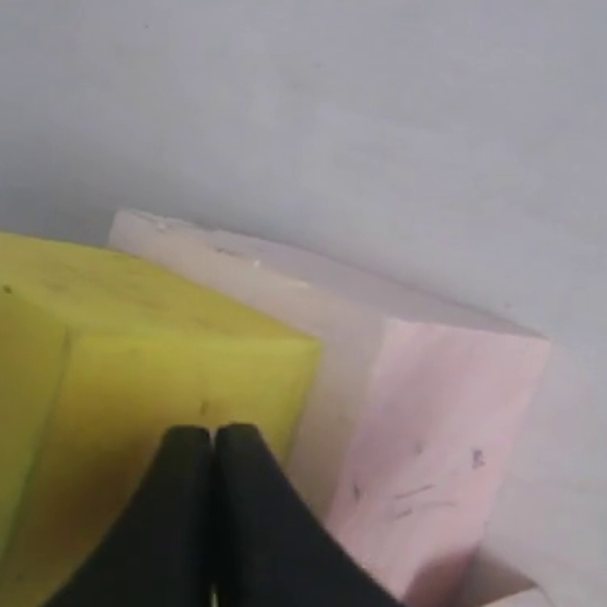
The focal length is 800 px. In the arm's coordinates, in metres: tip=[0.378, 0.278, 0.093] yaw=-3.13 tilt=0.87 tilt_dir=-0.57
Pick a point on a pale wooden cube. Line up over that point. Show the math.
Pale wooden cube: pixel (425, 384)
Going straight down, the gripper lands at: (365, 459)
Error right in the picture ≈ 0.005 m
Error up in the picture ≈ 0.014 m
Picture right, in the arm's axes = (cos(yaw), sin(yaw)) = (cos(-3.13), sin(-3.13)) = (-1.000, -0.012)
Picture up, in the arm's axes = (-sin(yaw), cos(yaw)) = (0.012, -1.000)
Move = error right · picture right + error up · picture up = 0.005 · (-1.000, -0.012) + 0.014 · (0.012, -1.000) = (-0.005, -0.014) m
Target = tip + move = (0.378, 0.278) + (-0.005, -0.014) = (0.373, 0.264) m
Length of the move = √((-0.005)² + (-0.014)²) = 0.015 m
Lined up before the move (within 0.02 m)? 0.015 < 0.02, so yes
